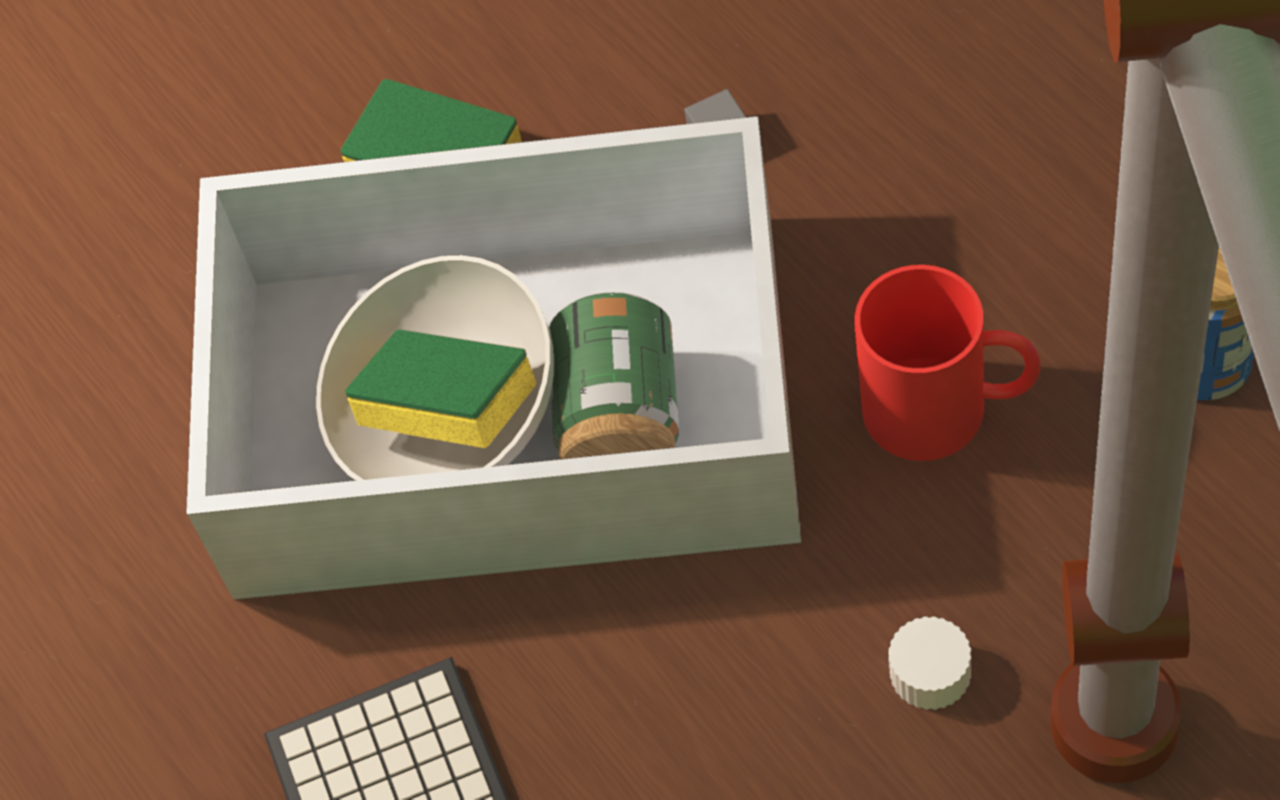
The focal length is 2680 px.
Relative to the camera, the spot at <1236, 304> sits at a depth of 1.68 meters.
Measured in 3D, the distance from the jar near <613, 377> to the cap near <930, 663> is 0.28 meters.
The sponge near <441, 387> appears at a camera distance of 1.76 meters.
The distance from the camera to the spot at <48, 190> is 1.98 meters.
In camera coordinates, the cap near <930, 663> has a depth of 1.67 meters.
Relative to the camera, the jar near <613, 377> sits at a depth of 1.74 meters.
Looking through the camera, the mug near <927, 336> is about 1.79 meters away.
